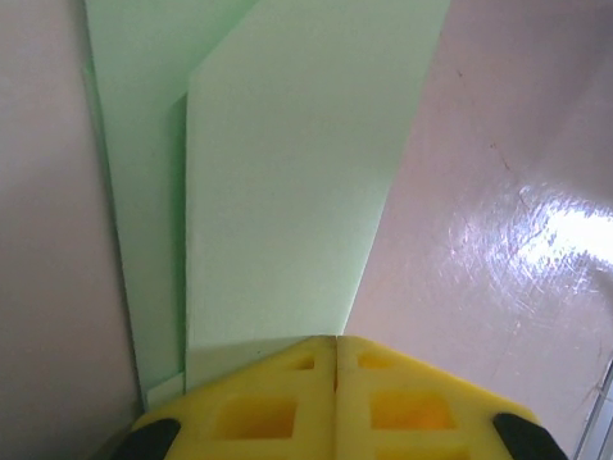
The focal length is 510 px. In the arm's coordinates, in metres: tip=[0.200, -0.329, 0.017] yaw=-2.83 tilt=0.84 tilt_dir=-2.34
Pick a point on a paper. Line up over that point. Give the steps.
Paper: at (290, 164)
Where the gripper would land: (320, 356)
Gap right in the image: about -0.010 m
Gap up in the image: about 0.038 m
Image right, in the arm's axes = (cos(yaw), sin(yaw)) = (cos(-2.83), sin(-2.83)) = (-0.952, -0.307)
Image up, in the arm's axes = (-sin(yaw), cos(yaw)) = (0.307, -0.952)
Move = gap right * image right + gap up * image up = -0.010 * (-0.952, -0.307) + 0.038 * (0.307, -0.952) = (0.021, -0.033) m
Target = tip + move = (0.200, -0.329) + (0.021, -0.033) = (0.221, -0.362) m
Distance to move = sqrt(0.021^2 + (-0.033)^2) = 0.039 m
Lined up before the move (within 0.02 m)? 0.039 >= 0.02, so no
